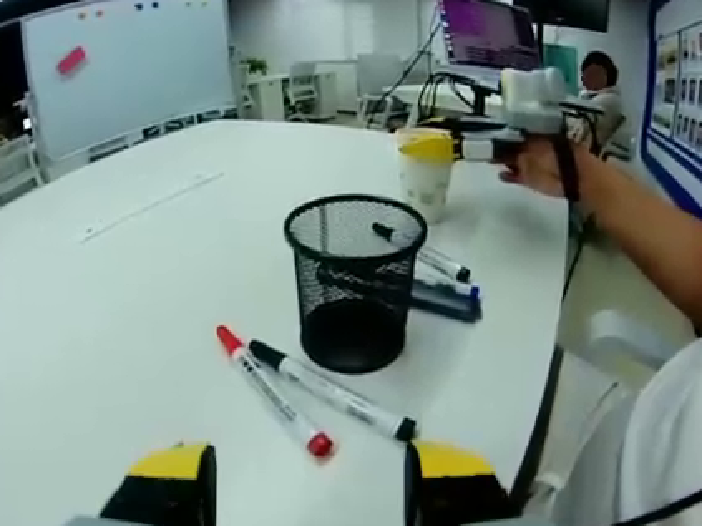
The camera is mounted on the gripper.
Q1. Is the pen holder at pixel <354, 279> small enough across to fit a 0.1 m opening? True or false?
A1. True

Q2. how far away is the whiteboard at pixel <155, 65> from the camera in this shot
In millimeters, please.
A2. 1118 mm

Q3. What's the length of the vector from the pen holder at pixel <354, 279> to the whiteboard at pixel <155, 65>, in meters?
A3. 1.419 m

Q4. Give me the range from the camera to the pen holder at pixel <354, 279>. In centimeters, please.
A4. 19.3 cm

